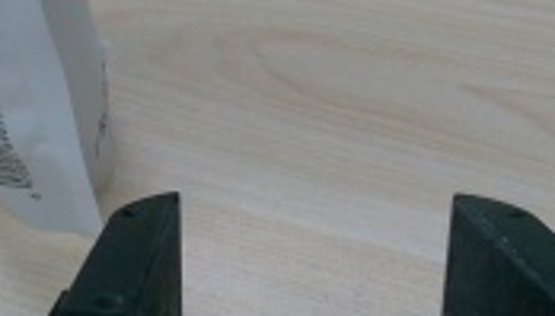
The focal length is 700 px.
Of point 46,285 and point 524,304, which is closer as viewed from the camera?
point 524,304

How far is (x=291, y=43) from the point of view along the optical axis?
9.32 inches

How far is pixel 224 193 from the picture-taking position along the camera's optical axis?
0.624 ft

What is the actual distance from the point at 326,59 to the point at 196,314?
10.3 cm

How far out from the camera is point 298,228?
0.596 feet

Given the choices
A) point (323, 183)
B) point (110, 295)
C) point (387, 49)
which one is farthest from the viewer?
point (387, 49)

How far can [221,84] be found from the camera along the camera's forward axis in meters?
0.221

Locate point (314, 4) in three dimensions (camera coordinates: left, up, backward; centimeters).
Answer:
(-1.3, 5.4, -25.1)

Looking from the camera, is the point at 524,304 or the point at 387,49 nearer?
the point at 524,304

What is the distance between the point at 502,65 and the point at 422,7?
0.038 metres

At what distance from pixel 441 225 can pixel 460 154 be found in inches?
1.08

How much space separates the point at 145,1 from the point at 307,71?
69 millimetres

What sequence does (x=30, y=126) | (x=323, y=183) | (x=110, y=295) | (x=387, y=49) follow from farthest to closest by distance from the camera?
(x=387, y=49) → (x=323, y=183) → (x=30, y=126) → (x=110, y=295)

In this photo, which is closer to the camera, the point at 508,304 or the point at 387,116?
the point at 508,304

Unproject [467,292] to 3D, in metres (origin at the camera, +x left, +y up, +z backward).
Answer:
(-0.025, -0.018, -0.093)

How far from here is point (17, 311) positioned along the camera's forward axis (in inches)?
6.42

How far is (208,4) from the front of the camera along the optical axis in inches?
9.87

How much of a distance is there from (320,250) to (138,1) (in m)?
0.126

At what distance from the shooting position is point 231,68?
22.7cm

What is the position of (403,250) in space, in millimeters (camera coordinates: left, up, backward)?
(-32, -24, -178)

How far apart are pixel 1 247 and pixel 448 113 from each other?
0.134m

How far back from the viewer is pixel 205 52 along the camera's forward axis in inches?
9.16

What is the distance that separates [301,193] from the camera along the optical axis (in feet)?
0.625
